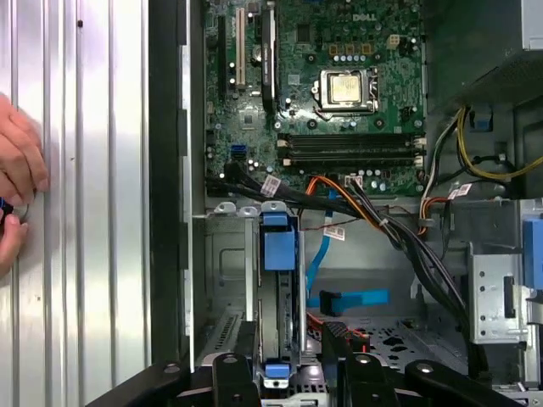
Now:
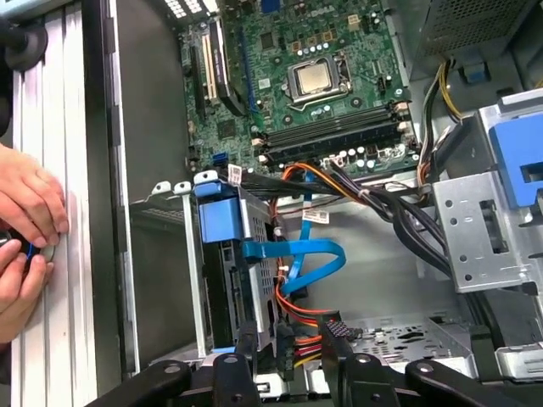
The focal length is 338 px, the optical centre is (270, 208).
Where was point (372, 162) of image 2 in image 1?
[384, 185]
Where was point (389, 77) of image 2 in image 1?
[414, 108]
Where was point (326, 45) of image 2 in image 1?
[363, 57]
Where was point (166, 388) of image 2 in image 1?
on the gripper
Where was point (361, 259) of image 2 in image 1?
[353, 266]
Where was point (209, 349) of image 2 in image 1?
[258, 364]
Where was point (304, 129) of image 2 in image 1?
[328, 139]
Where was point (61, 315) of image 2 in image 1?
[34, 280]
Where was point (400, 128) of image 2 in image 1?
[416, 162]
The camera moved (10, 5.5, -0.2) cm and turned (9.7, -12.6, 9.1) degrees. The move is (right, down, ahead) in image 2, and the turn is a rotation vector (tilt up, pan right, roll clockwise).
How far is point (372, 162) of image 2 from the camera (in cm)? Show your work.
Same point in image 1: (384, 185)
Lens distortion: small
Without the rotation = (384, 185) rotated by (-9.7, 12.6, -9.1) degrees = (473, 217)
Disparity in x = 473 - 372 = 101 px
Pixels from centre = 473 - 270 = 203 px
Depth = (focal length * move right - pixels from centre * move ahead) / disparity = (338 * 10 - 203 * (-0.2)) / 101 = (3380 - (-40.6)) / 101 = 3420.6 / 101 = 33.9 cm
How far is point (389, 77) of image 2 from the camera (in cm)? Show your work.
Same point in image 1: (414, 108)
Lens distortion: small
Without the rotation = (414, 108) rotated by (-9.7, 12.6, -9.1) degrees = (488, 130)
Disparity in x = 488 - 389 = 99 px
Pixels from centre = 488 - 270 = 218 px
Depth = (focal length * move right - pixels from centre * move ahead) / disparity = (338 * 10 - 218 * (-0.2)) / 99 = (3380 - (-43.6)) / 99 = 3423.6 / 99 = 34.6 cm
